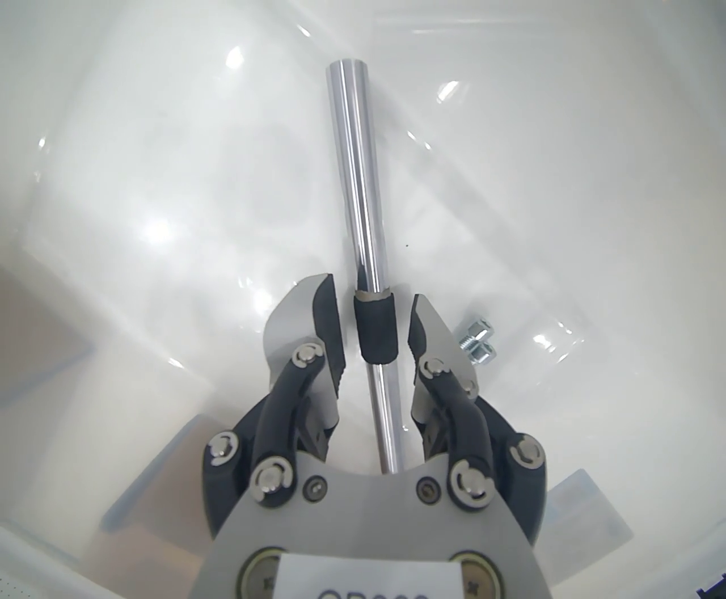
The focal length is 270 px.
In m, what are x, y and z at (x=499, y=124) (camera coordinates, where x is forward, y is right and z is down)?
(0.115, 0.060, -0.077)

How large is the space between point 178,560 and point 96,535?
0.075m

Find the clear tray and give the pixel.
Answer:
(143,188)

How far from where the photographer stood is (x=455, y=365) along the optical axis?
0.096 meters

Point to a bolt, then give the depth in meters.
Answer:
[476, 342], 0.144 meters

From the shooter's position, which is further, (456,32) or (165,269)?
(165,269)

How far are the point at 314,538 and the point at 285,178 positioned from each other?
12.7 centimetres

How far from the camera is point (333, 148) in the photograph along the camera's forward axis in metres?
0.117

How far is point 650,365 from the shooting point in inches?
6.35

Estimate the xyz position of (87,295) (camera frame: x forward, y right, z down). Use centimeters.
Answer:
(14.0, -15.1, -0.3)

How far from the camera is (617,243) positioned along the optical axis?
0.134m

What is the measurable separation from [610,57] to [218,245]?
7.91 inches

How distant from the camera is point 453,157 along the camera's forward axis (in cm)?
11.9

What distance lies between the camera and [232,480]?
0.064 m

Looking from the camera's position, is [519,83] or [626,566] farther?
[626,566]

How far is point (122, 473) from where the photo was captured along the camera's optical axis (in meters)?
0.185

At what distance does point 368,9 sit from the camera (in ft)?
0.327

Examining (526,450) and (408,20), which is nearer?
(526,450)

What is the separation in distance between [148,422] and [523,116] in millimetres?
269
